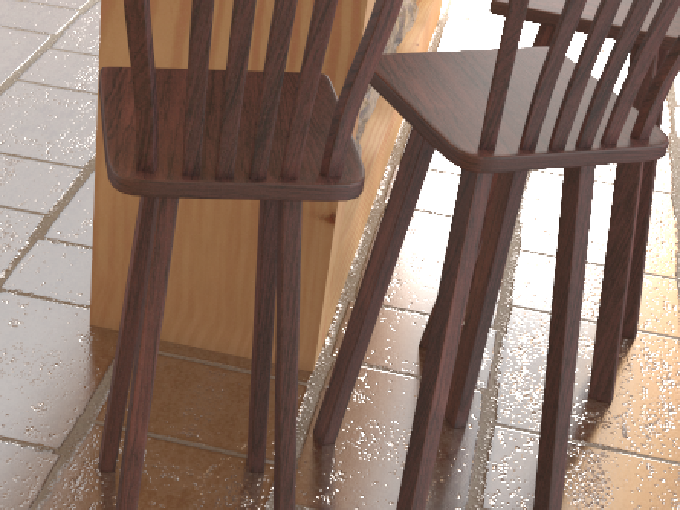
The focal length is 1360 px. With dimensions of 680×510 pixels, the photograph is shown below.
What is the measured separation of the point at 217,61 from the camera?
2770 mm

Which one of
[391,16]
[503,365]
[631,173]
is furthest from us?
[503,365]

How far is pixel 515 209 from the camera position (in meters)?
2.62

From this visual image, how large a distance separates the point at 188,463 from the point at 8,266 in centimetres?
87

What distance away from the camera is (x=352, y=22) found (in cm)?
269

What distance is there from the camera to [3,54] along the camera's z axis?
4484 millimetres

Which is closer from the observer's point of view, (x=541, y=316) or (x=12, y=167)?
(x=541, y=316)

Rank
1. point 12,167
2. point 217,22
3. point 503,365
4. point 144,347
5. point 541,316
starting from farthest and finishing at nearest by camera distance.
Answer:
point 12,167 → point 541,316 → point 503,365 → point 217,22 → point 144,347

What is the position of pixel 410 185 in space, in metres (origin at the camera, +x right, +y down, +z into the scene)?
(0.12, -0.12, 2.48)

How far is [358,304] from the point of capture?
2.68m

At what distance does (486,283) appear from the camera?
2721mm

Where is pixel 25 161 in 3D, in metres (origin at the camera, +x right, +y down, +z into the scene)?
(-0.90, -0.27, 3.82)

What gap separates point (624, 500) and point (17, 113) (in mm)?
2210

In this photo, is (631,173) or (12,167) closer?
(631,173)

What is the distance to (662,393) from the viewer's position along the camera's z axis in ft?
10.5

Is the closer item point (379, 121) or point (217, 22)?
point (217, 22)

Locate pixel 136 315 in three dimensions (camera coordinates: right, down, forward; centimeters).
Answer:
(-37, 11, 244)

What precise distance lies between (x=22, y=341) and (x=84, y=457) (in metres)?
0.45

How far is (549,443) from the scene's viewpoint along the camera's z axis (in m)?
2.57

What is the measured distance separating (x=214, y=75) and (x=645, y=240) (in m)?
1.34

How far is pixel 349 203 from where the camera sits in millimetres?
3377

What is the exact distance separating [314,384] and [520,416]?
18.0 inches

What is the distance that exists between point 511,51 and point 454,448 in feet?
3.65
